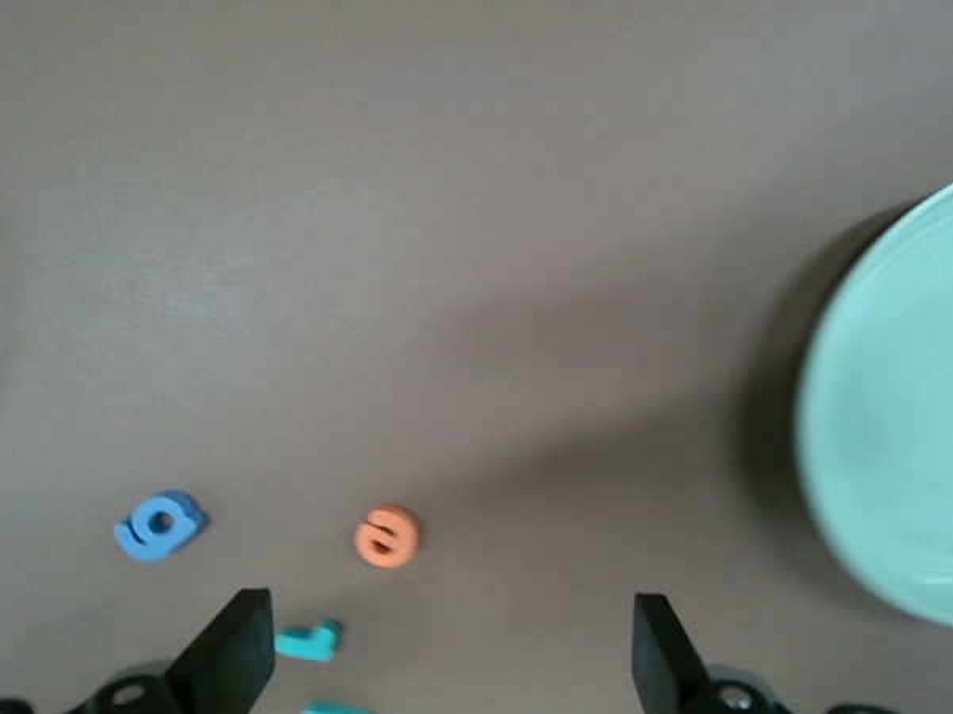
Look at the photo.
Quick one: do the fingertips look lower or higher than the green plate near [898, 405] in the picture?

lower

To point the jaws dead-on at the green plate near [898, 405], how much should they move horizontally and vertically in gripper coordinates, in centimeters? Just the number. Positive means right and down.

[+18.6, -3.8]

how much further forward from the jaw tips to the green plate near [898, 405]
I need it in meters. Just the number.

0.105

